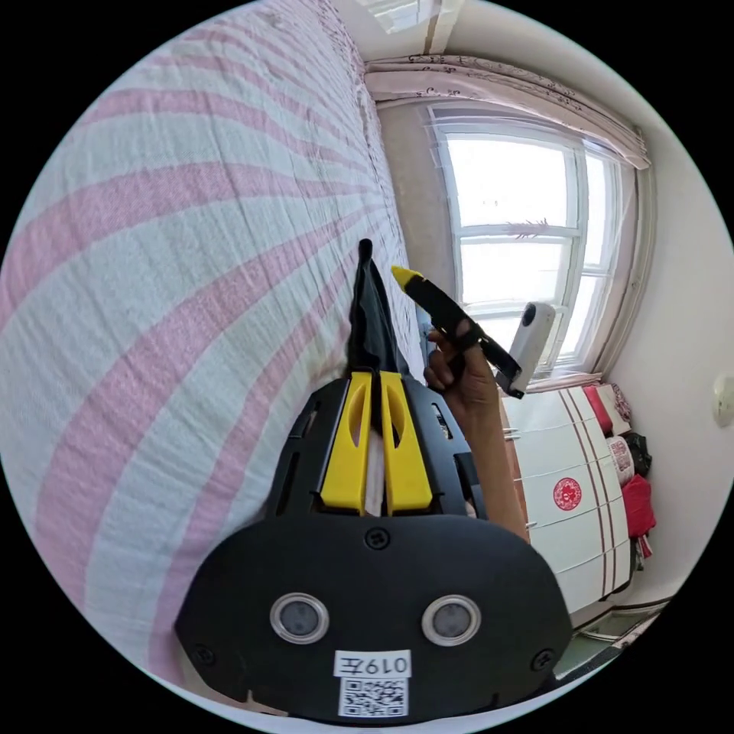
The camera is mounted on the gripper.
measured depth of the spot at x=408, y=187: 119 cm
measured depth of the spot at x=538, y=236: 142 cm
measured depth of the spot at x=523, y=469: 161 cm
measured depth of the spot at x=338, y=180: 17 cm
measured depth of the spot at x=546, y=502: 132 cm
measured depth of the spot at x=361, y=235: 25 cm
